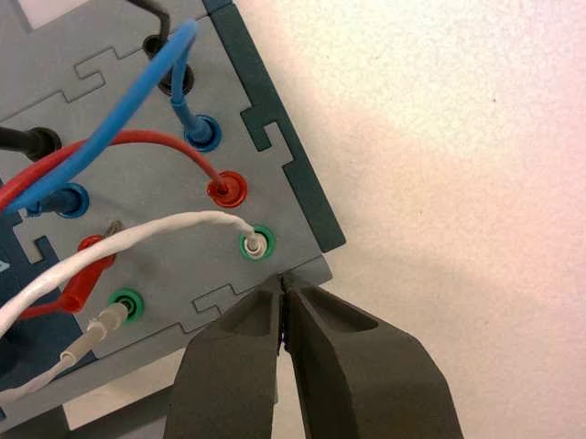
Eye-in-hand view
### distance camera point [571, 130]
Give it in millimeters. Roughly is fine. Return JSON.
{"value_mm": 235}

### More than 130 mm between the camera and point [442, 112]? Return JSON.
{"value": true}

### what depth is point [368, 253] at
Give it in millimeters. Roughly is fine. Return JSON.
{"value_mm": 237}

### In terms of distance from the camera, by what margin does point [286, 383] exceed point [253, 312] (millimeters)? Roughly is fine. Return JSON.
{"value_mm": 142}

### Quick sanity check: point [512, 109] more than 100 mm out from the camera? Return JSON.
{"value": true}

### What's the depth to point [374, 150] (millimeters)? Roughly is fine. Return JSON.
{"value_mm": 231}

